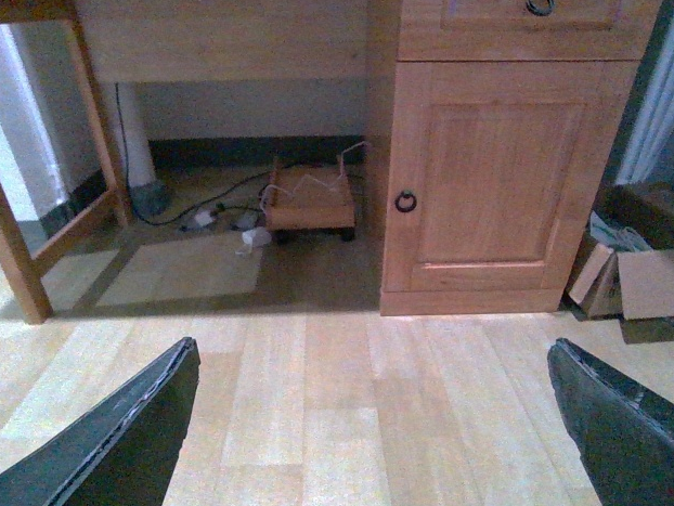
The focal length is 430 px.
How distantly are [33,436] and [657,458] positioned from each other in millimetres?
881

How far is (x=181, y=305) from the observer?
1.02 m

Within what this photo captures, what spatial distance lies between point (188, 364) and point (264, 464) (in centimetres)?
64.7

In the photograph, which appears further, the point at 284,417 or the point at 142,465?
the point at 284,417

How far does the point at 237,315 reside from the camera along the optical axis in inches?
38.71

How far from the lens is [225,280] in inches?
43.50

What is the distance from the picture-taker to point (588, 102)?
757 millimetres

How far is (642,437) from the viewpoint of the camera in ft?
0.24

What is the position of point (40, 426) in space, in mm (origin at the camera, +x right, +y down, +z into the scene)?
(-502, 294, 717)

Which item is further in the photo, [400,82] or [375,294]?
[375,294]

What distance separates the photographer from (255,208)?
1.47 meters

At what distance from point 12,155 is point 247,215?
2.093 feet

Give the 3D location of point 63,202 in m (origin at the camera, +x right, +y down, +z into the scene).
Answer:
(-0.797, -0.148, 1.245)

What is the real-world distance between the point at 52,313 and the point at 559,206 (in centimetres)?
113.3

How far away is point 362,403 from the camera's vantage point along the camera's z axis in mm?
762

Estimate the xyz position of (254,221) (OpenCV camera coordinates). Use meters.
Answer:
(-0.264, -0.100, 1.377)

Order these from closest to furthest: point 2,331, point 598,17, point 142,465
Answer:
point 142,465 → point 598,17 → point 2,331

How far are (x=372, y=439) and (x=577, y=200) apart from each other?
23.79 inches

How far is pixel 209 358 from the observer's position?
2.839 feet

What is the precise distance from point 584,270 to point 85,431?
3.353ft

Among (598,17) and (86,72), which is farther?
(86,72)

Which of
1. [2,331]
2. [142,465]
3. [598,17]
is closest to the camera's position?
[142,465]

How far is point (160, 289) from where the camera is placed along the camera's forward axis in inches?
42.24
